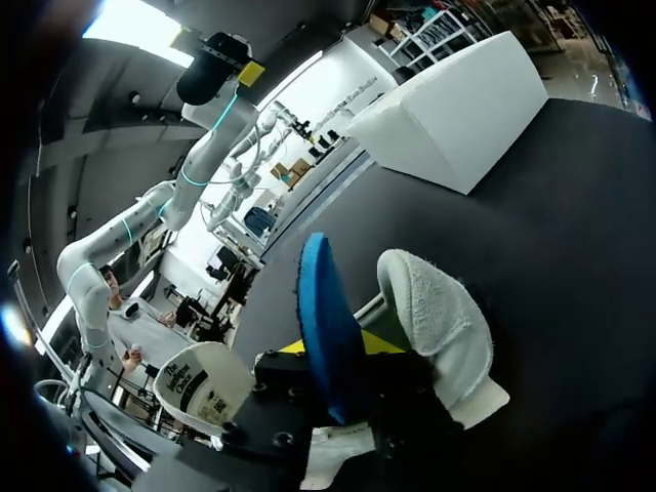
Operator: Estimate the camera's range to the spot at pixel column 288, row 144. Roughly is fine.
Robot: About 3730mm.
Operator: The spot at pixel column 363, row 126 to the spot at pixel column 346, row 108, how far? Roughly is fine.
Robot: About 3816mm apart.
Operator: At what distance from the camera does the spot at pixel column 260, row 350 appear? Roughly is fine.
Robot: I'd estimate 400mm.
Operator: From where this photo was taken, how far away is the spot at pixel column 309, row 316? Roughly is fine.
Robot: Roughly 78mm.
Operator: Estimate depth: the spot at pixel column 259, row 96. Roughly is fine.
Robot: The depth is 3293mm.
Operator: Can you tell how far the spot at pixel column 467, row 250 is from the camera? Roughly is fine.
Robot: About 191mm from the camera.
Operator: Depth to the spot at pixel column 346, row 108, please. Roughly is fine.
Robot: I'd say 3314mm.
